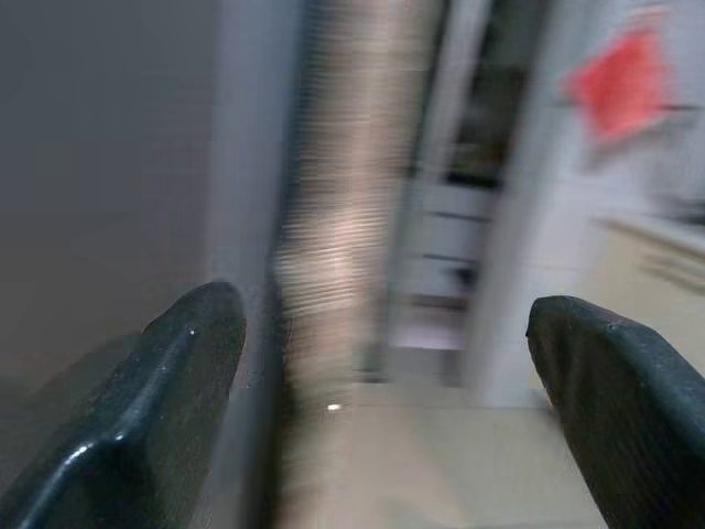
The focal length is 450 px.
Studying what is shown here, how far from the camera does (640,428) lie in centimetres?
6.4

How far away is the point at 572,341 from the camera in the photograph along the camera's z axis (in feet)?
0.274

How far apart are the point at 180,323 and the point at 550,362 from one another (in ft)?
0.239

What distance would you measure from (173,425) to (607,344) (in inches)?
2.72

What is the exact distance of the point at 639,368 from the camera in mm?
65

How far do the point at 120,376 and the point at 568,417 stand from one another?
0.079 meters

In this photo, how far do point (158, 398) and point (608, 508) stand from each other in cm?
7.2

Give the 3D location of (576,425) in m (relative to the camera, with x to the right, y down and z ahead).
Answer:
(0.042, 0.030, 0.082)

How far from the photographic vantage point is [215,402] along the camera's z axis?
8.3cm

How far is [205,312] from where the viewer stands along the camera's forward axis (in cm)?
8.1

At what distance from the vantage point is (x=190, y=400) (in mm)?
71

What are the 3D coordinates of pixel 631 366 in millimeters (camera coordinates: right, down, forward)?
(42, 15, 66)

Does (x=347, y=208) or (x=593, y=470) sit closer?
(x=593, y=470)

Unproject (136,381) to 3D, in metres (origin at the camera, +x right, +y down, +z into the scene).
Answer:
(-0.030, 0.016, 0.063)

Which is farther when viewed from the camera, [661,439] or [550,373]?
[550,373]

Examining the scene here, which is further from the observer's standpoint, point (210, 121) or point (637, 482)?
point (210, 121)

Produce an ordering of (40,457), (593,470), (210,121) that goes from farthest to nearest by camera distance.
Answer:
(210,121)
(593,470)
(40,457)

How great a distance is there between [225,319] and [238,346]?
0.011 m

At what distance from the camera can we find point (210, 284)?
97mm

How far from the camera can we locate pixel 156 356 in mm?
67

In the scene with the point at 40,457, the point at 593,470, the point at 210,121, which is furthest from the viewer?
the point at 210,121

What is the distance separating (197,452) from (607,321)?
74mm

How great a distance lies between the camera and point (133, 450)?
58 mm
